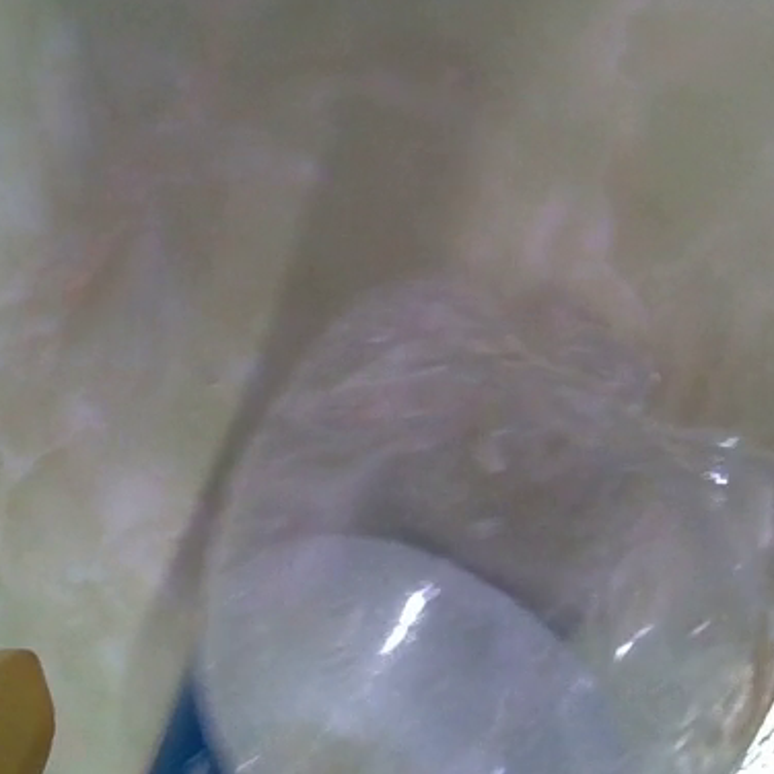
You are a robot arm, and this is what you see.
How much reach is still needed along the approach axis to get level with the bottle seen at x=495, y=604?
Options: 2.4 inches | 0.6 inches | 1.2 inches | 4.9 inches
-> 1.2 inches
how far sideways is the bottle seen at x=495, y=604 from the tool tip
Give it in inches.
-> Right 0.4 inches
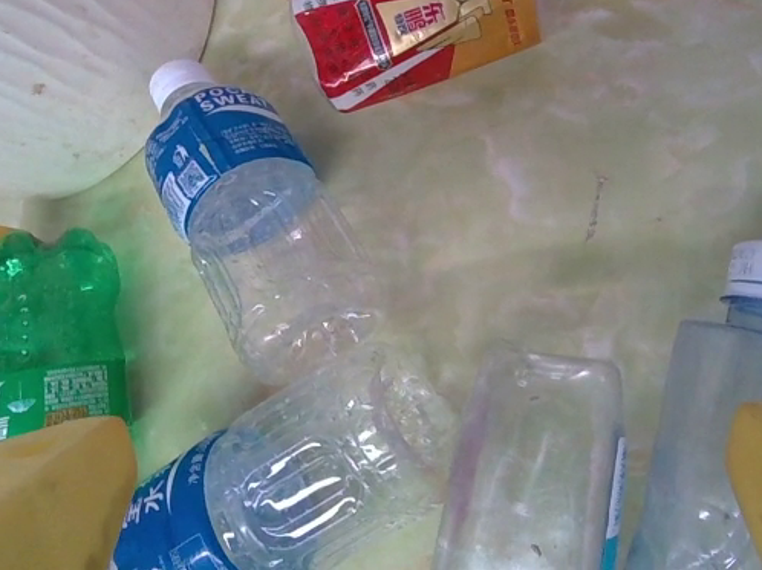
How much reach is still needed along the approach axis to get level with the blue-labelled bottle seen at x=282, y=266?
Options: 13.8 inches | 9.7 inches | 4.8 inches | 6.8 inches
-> 4.8 inches
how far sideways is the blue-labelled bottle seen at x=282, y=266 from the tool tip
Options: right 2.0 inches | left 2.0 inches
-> left 2.0 inches
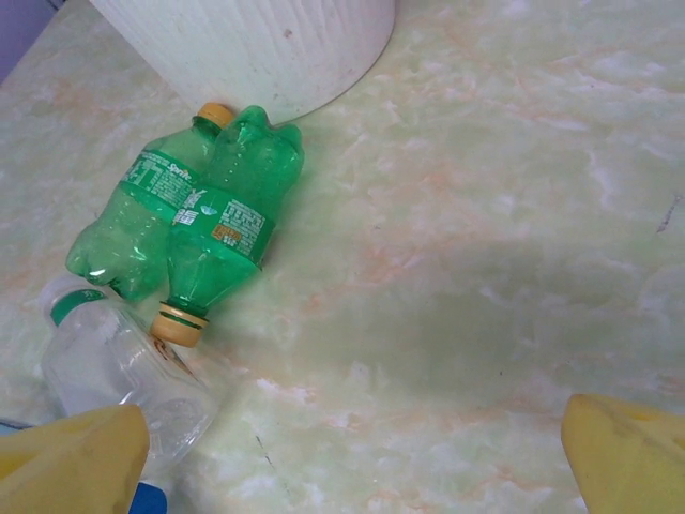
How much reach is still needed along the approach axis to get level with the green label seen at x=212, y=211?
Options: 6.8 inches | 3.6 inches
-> 6.8 inches
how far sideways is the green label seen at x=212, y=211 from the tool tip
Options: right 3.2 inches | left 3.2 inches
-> left 3.2 inches
